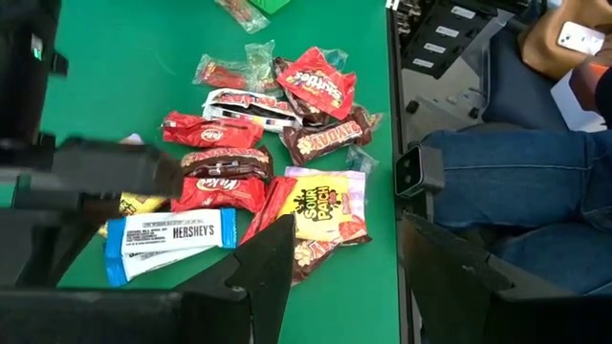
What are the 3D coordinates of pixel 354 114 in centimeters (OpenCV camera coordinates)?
(4.9, -6.6, 33.5)

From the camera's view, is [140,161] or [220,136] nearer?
[140,161]

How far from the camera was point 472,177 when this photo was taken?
21.37 inches

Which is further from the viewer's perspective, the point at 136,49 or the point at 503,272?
the point at 136,49

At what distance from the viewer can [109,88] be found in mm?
301

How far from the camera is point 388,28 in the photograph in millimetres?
457

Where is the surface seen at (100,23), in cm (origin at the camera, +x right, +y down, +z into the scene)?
(-22.6, -16.5, 33.3)

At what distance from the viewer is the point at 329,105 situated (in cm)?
32.7

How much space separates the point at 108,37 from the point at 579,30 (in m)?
1.228

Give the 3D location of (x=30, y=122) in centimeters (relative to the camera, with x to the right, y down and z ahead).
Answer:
(-12.1, -2.3, 13.3)

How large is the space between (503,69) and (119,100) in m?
1.078

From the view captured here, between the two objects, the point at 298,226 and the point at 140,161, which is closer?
the point at 140,161

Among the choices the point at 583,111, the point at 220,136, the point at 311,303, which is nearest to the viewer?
the point at 311,303

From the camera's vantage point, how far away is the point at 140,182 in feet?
0.370

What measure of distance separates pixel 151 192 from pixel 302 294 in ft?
0.595

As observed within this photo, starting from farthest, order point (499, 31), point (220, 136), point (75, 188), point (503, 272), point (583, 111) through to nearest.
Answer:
point (499, 31)
point (583, 111)
point (220, 136)
point (75, 188)
point (503, 272)

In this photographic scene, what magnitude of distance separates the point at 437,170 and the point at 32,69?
29.0 centimetres

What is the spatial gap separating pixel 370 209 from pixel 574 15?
1087 millimetres

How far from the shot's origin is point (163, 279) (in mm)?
241

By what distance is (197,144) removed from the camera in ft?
0.944

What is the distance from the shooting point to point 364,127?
329 mm

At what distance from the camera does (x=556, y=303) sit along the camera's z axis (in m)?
0.043

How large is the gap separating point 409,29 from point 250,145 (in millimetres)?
495
